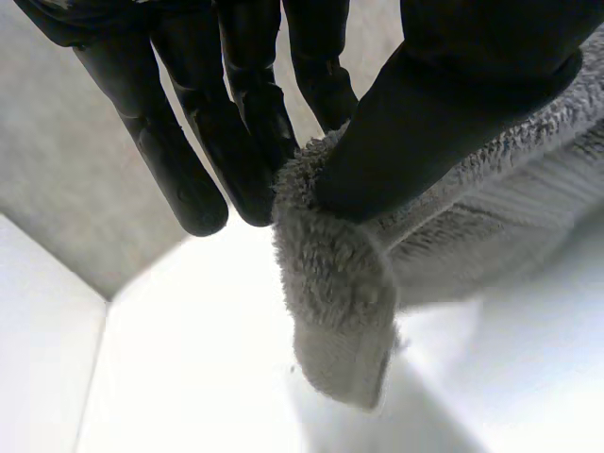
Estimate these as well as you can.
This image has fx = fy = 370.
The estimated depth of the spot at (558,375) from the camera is 234 mm.
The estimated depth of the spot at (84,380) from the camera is 535 mm.
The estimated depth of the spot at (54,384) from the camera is 485 mm.
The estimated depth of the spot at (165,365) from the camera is 471 mm.
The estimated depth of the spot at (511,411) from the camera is 229 mm.
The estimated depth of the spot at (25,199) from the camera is 645 mm.
